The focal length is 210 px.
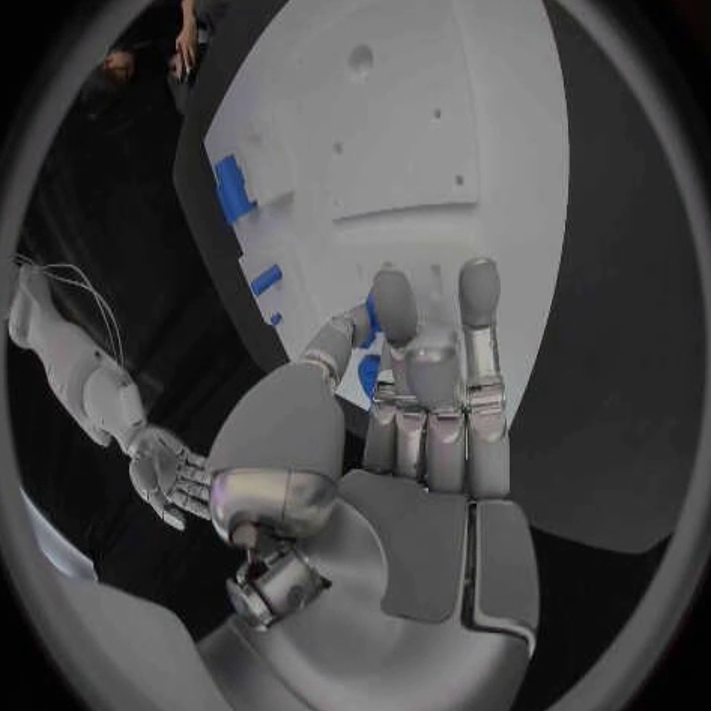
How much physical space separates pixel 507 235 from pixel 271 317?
0.949 feet

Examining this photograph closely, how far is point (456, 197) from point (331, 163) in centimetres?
8.9

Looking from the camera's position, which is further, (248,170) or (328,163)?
(248,170)

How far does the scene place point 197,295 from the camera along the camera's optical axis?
829 millimetres

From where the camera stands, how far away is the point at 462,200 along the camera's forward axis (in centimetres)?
9.1

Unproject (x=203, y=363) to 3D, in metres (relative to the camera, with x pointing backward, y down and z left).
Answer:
(-1.000, 0.036, 0.891)

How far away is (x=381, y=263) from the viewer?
144 millimetres

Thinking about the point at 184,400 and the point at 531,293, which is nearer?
the point at 531,293

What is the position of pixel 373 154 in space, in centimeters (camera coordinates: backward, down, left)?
(-10.3, -10.0, -1.1)

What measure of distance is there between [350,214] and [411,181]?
0.165 feet

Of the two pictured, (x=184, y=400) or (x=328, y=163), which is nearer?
(x=328, y=163)

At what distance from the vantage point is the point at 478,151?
0.245ft

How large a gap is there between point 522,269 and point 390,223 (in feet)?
0.30

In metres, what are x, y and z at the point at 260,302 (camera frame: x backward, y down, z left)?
(-0.306, -0.068, 0.154)

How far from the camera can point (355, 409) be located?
361 mm

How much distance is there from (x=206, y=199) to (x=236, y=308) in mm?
261

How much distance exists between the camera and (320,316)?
0.25 m

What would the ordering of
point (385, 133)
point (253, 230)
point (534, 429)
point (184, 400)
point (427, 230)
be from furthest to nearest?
1. point (184, 400)
2. point (253, 230)
3. point (534, 429)
4. point (427, 230)
5. point (385, 133)

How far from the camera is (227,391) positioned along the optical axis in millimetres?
1091

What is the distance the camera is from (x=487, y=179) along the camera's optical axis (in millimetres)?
80

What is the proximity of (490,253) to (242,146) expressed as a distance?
9.44 inches

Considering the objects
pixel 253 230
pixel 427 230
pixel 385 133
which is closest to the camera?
pixel 385 133

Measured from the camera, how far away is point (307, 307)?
0.24 meters
